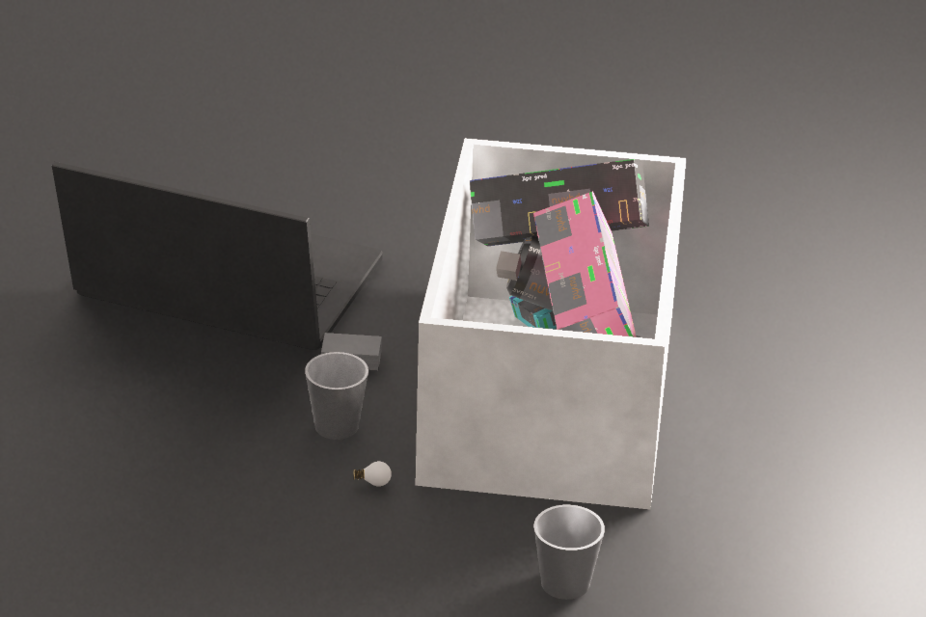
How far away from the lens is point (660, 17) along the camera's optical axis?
147.98 inches

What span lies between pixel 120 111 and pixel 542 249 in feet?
2.87

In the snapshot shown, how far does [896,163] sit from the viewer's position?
3.44 metres

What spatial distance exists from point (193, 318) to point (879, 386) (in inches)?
32.11

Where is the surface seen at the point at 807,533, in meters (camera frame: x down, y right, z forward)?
(0.244, 0.374, 2.810)

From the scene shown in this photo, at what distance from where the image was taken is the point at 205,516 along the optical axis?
2806mm

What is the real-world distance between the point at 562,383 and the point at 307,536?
0.32 m

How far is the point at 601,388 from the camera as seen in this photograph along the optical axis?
2.75 meters

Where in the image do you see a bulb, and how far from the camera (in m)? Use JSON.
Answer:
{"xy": [374, 473], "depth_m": 2.840}

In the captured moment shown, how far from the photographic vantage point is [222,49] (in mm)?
3647

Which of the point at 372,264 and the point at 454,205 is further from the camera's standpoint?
the point at 372,264

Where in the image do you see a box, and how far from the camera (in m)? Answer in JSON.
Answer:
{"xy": [542, 190], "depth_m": 2.948}

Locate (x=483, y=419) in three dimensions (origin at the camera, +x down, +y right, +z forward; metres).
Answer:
(0.120, 0.022, 2.796)

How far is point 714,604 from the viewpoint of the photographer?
8.892ft

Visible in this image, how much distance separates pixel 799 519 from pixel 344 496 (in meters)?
0.50

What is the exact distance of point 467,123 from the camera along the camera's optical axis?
3499mm

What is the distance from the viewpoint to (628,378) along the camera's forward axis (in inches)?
107.87

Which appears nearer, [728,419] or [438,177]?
[728,419]
